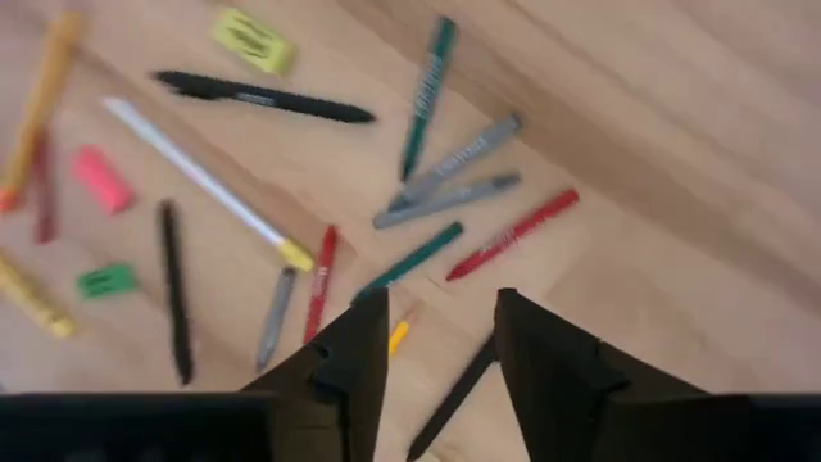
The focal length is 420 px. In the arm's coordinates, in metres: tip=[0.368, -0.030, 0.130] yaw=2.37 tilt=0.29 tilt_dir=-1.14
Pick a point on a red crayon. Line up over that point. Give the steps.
Red crayon: pixel (559, 203)
Going straight down, the gripper lands at: (491, 209)
Offset right in the image ≈ 0.035 m
Offset up in the image ≈ 0.005 m
Image right, in the arm's axes = (cos(yaw), sin(yaw)) = (cos(2.37), sin(2.37)) = (-0.717, 0.697)
Image up, in the arm's axes = (-sin(yaw), cos(yaw)) = (-0.697, -0.717)
Move = offset right × image right + offset up × image up = 0.035 × (-0.717, 0.697) + 0.005 × (-0.697, -0.717) = (-0.029, 0.021) m
Target = tip + move = (0.368, -0.030) + (-0.029, 0.021) = (0.339, -0.009) m
Distance to move = √((-0.029)² + 0.021²) = 0.036 m
Lined up before the move (within 0.02 m)? 0.036 ≥ 0.02, so no
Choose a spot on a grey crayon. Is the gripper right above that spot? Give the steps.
Grey crayon: pixel (491, 186)
Going straight down, the gripper lands at: (491, 209)
Offset right in the image ≈ 0.000 m
Offset up in the image ≈ 0.013 m
Image right, in the arm's axes = (cos(yaw), sin(yaw)) = (cos(2.37), sin(2.37)) = (-0.717, 0.697)
Image up, in the arm's axes = (-sin(yaw), cos(yaw)) = (-0.697, -0.717)
Move = offset right × image right + offset up × image up = 0.000 × (-0.717, 0.697) + 0.013 × (-0.697, -0.717) = (-0.009, -0.009) m
Target = tip + move = (0.368, -0.030) + (-0.009, -0.009) = (0.359, -0.039) m
Distance to move = √((-0.009)² + (-0.009)²) = 0.013 m
Lined up (within 0.02 m)? 0.013 < 0.02, so yes
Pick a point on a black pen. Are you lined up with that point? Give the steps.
Black pen: pixel (193, 85)
Going straight down, the gripper lands at: (491, 209)
Offset right in the image ≈ -0.182 m
Offset up in the image ≈ 0.070 m
Image right, in the arm's axes = (cos(yaw), sin(yaw)) = (cos(2.37), sin(2.37)) = (-0.717, 0.697)
Image up, in the arm's axes = (-sin(yaw), cos(yaw)) = (-0.697, -0.717)
Move = offset right × image right + offset up × image up = -0.182 × (-0.717, 0.697) + 0.070 × (-0.697, -0.717) = (0.082, -0.177) m
Target = tip + move = (0.368, -0.030) + (0.082, -0.177) = (0.450, -0.207) m
Distance to move = √(0.082² + (-0.177)²) = 0.195 m
Lined up (within 0.02 m)? 0.195 ≥ 0.02, so no
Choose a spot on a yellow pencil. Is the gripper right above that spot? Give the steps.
Yellow pencil: pixel (67, 27)
Going straight down, the gripper lands at: (491, 209)
Offset right in the image ≈ -0.275 m
Offset up in the image ≈ 0.108 m
Image right, in the arm's axes = (cos(yaw), sin(yaw)) = (cos(2.37), sin(2.37)) = (-0.717, 0.697)
Image up, in the arm's axes = (-sin(yaw), cos(yaw)) = (-0.697, -0.717)
Move = offset right × image right + offset up × image up = -0.275 × (-0.717, 0.697) + 0.108 × (-0.697, -0.717) = (0.122, -0.269) m
Target = tip + move = (0.368, -0.030) + (0.122, -0.269) = (0.490, -0.299) m
Distance to move = √(0.122² + (-0.269)²) = 0.295 m
Lined up (within 0.02 m)? 0.295 ≥ 0.02, so no
